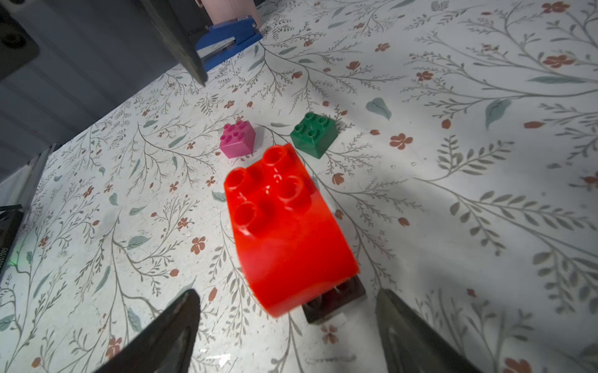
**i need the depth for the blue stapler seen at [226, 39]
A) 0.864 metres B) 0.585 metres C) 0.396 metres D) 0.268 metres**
C) 0.396 metres

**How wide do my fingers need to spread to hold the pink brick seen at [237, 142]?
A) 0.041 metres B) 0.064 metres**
A) 0.041 metres

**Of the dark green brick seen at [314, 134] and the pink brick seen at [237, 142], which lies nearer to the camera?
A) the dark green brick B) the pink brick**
A) the dark green brick

